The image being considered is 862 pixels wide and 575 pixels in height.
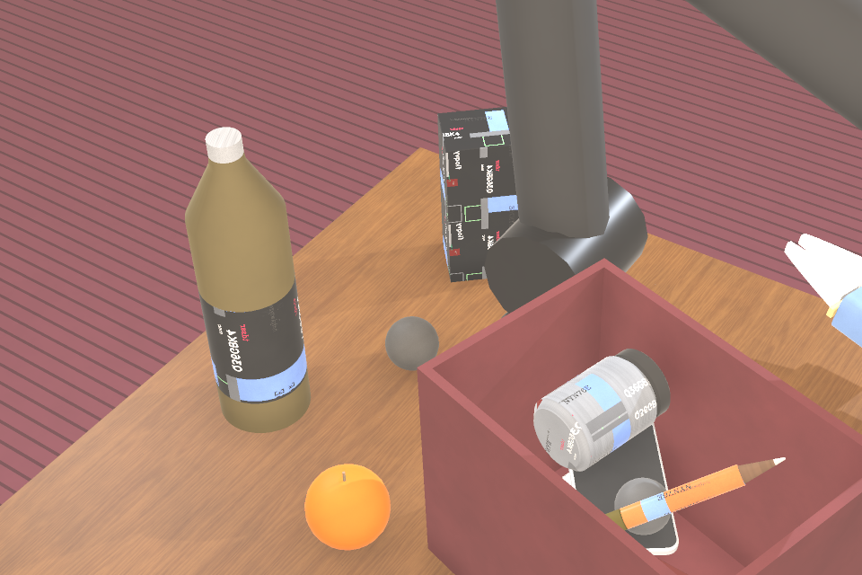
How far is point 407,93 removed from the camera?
3.305m

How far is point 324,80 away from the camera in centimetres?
336.2

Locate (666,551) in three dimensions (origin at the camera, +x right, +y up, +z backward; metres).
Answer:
(0.178, -0.199, -1.066)

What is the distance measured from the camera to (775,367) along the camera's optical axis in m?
1.388

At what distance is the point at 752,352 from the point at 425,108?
1940 mm

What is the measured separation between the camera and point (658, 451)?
3.723ft

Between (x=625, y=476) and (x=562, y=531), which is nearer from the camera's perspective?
(x=562, y=531)

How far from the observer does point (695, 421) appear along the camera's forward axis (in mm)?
1167

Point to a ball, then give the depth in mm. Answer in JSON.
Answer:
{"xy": [411, 342], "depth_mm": 1368}

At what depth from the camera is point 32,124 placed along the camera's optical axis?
3.267 meters

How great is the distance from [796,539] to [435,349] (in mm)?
505

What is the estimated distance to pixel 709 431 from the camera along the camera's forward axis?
3.795 ft

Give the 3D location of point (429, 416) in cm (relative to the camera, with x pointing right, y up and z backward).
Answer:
(-0.1, -10.1, -111.2)

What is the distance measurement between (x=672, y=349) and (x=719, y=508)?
153 mm

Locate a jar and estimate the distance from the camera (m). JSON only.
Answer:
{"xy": [601, 409], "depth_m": 1.087}

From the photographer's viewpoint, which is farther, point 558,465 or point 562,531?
point 558,465

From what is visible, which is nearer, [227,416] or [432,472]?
[432,472]

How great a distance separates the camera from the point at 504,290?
51.20 inches

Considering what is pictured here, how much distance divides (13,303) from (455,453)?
1889 millimetres
